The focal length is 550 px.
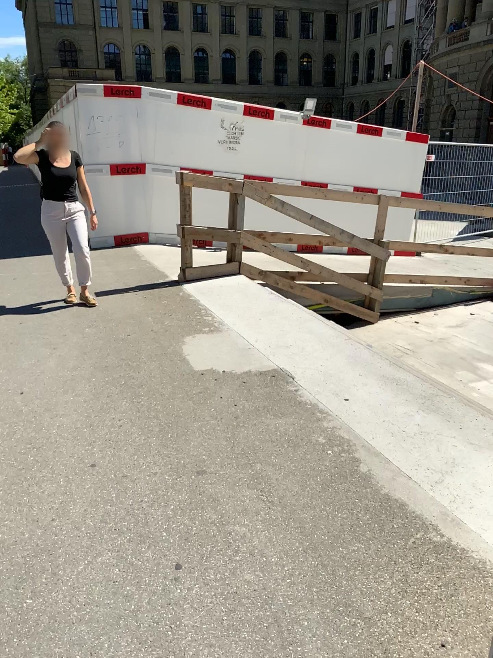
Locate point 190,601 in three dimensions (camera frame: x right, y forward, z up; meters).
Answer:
(-0.18, 1.72, -0.86)

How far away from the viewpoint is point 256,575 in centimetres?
182

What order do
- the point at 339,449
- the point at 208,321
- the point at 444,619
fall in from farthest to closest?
the point at 208,321 > the point at 339,449 > the point at 444,619

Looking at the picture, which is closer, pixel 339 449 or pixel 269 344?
pixel 339 449

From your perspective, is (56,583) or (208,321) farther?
(208,321)

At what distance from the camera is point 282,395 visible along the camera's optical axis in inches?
121

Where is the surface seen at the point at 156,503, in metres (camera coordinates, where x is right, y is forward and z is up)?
(-0.36, 2.19, -0.71)

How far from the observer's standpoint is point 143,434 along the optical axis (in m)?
2.72

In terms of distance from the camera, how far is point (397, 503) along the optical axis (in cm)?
216

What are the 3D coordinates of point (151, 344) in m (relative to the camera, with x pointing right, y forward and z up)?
(-0.68, 3.91, -0.12)

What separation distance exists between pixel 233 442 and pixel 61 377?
1.34 m

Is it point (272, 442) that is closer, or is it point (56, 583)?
point (56, 583)

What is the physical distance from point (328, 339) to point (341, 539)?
204 cm

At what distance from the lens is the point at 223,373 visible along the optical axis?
134 inches

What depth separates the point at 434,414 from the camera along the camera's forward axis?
2822 mm

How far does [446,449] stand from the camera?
2504 mm

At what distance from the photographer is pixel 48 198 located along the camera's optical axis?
15.5 feet

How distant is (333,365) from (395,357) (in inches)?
16.8

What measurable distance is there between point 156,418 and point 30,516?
2.81 feet

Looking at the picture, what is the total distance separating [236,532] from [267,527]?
12 centimetres

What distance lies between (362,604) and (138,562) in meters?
0.76

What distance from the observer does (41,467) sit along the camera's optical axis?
8.04 feet

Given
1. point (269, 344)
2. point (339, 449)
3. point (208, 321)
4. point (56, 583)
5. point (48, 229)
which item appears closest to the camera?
point (56, 583)
